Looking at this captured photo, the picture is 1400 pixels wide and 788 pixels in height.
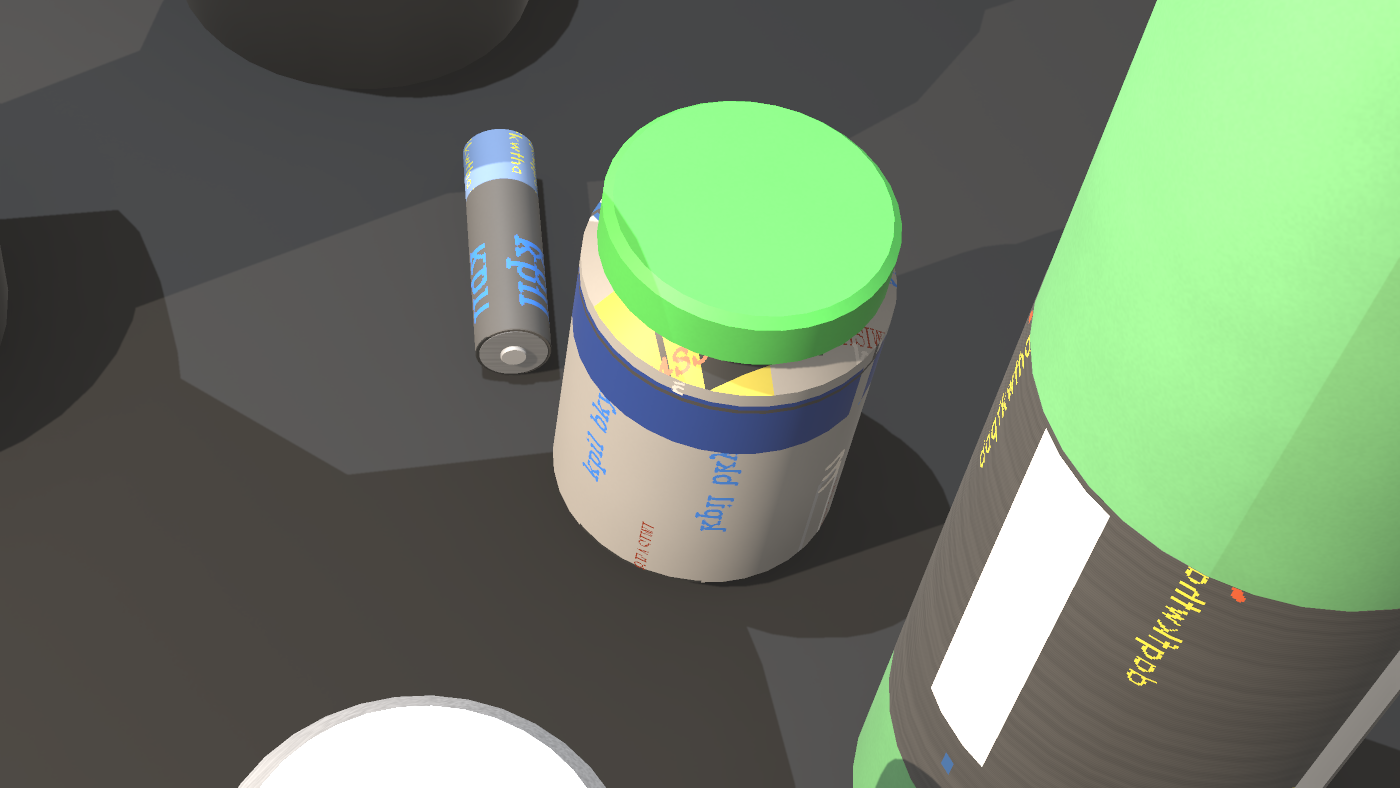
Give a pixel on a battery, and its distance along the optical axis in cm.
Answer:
[506,253], 54.1 cm

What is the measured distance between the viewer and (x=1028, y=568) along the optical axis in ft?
1.235

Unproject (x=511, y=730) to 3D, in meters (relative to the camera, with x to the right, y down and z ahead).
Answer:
(-0.030, 0.053, 0.349)

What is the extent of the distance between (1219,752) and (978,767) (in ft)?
0.176

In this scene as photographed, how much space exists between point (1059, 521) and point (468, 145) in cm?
25.0

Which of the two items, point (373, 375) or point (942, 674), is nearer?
point (942, 674)

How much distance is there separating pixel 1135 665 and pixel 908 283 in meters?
0.222

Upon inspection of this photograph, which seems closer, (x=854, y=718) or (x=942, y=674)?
(x=942, y=674)

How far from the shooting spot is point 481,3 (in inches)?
23.14

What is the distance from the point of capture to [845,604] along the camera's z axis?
1.693 ft

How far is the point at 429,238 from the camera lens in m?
0.565

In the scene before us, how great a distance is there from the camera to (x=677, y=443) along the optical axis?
0.467 meters

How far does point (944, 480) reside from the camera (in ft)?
1.776

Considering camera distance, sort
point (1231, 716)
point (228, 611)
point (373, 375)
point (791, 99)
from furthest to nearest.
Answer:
point (791, 99) > point (373, 375) > point (228, 611) > point (1231, 716)

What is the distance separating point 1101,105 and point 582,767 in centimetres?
33.7

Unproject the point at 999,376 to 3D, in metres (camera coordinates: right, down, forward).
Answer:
(0.076, -0.004, 0.563)

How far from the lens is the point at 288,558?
503 mm

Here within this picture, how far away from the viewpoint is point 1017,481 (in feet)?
1.223
